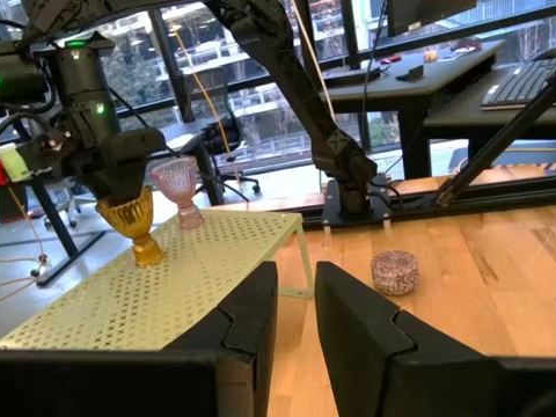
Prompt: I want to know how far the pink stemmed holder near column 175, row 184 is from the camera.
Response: 49.0 cm

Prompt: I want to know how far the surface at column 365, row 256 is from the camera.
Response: 62.0 cm

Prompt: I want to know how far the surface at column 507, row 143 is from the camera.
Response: 60.2 cm

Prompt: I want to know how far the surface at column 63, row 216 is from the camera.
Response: 366.8 cm

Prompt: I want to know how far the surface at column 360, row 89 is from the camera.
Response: 107.1 cm

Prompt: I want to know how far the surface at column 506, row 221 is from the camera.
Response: 62.0 cm

